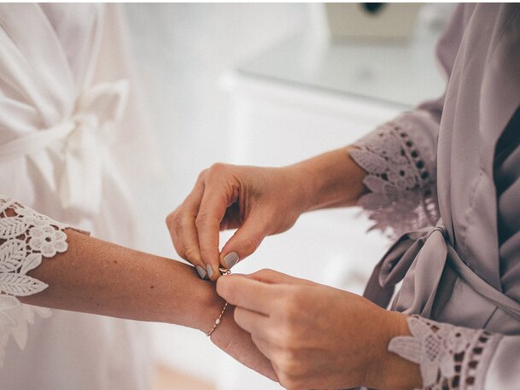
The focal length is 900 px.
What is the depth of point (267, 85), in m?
0.971
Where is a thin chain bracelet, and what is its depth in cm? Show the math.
Pixel: (224, 307)
Endpoints: (211, 334), (226, 268)
Span in pixels = sqrt((226 - 211)^2 + (334 - 268)^2) = 68 px
Physical span: about 5.4 cm
Distance from the camera = focal length * physical span / span in pixels = 900 * 5.4 / 68 = 71.5 cm
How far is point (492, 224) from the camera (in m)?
0.639
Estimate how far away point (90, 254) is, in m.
0.667
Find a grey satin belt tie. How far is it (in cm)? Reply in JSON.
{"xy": [431, 273], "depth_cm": 67.0}
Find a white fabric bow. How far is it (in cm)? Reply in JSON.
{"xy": [75, 146], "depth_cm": 81.6}
